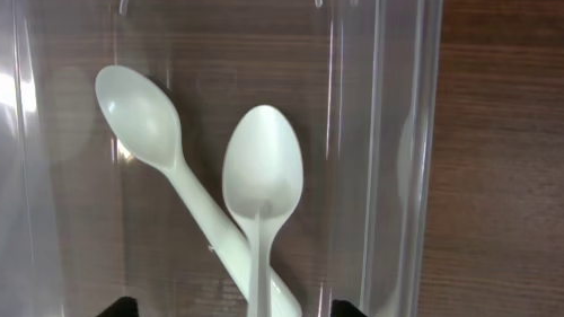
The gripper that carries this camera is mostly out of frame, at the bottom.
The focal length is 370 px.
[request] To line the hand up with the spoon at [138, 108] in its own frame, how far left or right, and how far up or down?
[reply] 46 mm left, 30 mm up
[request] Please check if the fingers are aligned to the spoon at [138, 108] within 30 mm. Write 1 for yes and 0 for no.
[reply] 0
